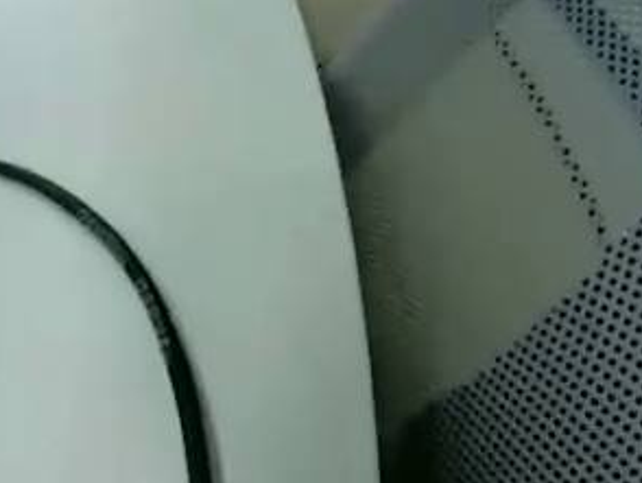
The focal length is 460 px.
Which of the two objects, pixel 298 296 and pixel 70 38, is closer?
pixel 298 296

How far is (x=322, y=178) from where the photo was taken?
182 mm

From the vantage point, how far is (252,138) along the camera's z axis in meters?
0.186

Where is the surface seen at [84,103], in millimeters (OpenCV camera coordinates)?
(-100, -66, 181)

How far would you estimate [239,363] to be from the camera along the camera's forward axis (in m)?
0.135

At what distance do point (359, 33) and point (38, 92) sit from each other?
0.155 metres

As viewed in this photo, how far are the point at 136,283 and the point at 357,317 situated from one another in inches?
2.87

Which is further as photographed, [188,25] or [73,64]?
[188,25]

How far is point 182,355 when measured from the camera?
5.06 inches

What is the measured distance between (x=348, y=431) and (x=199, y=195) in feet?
0.319

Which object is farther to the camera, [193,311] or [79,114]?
[79,114]

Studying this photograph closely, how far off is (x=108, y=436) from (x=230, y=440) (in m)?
0.037

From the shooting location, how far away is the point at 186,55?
0.209m

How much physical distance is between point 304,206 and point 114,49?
132mm

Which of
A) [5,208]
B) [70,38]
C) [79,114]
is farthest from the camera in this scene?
[70,38]

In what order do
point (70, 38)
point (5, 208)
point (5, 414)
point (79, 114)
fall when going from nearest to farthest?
1. point (5, 414)
2. point (5, 208)
3. point (79, 114)
4. point (70, 38)

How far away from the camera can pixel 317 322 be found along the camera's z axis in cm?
14.9

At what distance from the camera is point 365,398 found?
5.46 inches

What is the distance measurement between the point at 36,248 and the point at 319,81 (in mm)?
155

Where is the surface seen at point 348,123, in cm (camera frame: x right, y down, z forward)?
(1.5, -5.8, 22.3)

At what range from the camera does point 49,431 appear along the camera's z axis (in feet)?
0.360

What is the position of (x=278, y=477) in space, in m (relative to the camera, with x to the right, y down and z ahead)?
(-0.011, 0.067, 0.120)

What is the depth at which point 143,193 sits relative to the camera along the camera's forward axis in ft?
0.527
